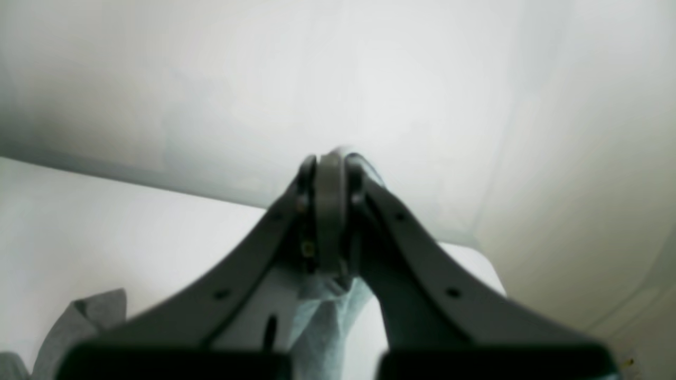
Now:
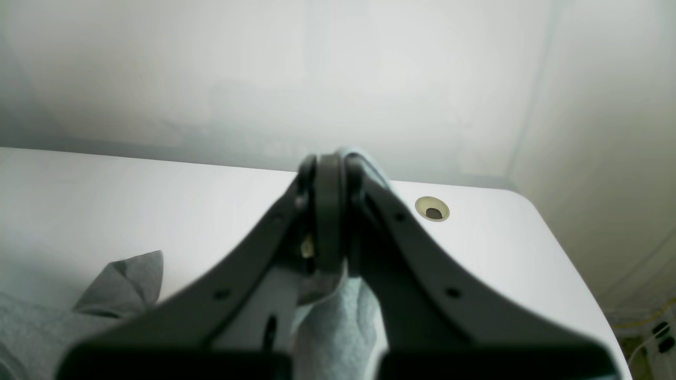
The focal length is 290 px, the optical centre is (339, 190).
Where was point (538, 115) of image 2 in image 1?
[502, 180]
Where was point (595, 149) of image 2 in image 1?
[551, 215]
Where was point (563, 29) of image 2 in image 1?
[525, 111]
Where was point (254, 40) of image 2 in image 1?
[250, 85]
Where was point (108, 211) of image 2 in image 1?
[79, 235]
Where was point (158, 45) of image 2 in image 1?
[157, 77]
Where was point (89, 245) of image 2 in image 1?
[54, 269]
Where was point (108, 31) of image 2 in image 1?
[109, 59]
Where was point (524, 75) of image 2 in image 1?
[491, 145]
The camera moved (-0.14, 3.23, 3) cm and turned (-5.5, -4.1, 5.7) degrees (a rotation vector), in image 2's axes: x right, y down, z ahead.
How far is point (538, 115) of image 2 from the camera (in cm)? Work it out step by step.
Same point in image 1: (502, 180)
Lens distortion: small
Corrected for the turn = (502, 180) rotated by (5.5, 4.1, -5.7) degrees = (529, 133)
Disparity in y = 133 - 115 = 18 px
Pixels from centre = 133 - 190 = -57 px
Depth = (focal length * move down - pixels from centre * move ahead) / disparity = (290 * 3.23 - (-57) * 3) / 18 = (936.7 - (-171)) / 18 = 1107.7 / 18 = 61.5 cm
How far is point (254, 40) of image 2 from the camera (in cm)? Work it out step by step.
Same point in image 1: (250, 85)
Lens distortion: small
Corrected for the turn = (250, 85) rotated by (5.5, 4.1, -5.7) degrees = (258, 64)
Disparity in y = 64 - 40 = 24 px
Pixels from centre = 64 - 190 = -126 px
Depth = (focal length * move down - pixels from centre * move ahead) / disparity = (290 * 3.23 - (-126) * 3) / 24 = (936.7 - (-378)) / 24 = 1314.7 / 24 = 54.8 cm
